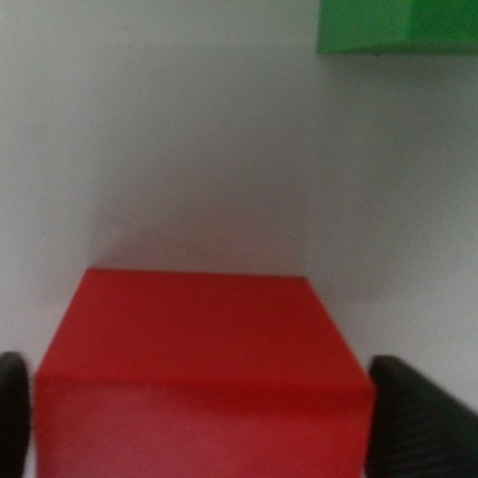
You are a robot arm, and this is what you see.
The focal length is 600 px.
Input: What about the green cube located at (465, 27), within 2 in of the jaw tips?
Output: no
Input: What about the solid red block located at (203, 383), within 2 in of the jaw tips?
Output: yes
